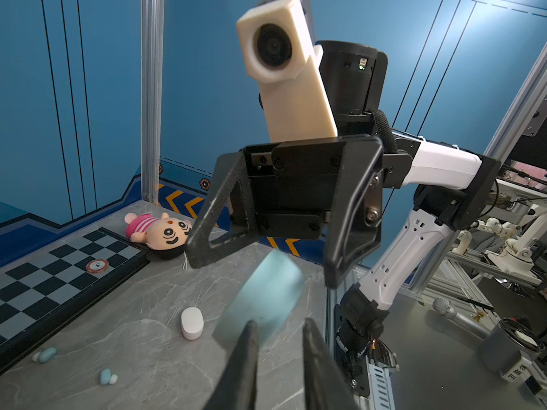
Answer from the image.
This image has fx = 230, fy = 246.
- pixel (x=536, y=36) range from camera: 0.501 m
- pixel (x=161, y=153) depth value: 0.858 m
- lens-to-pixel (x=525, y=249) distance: 0.976 m
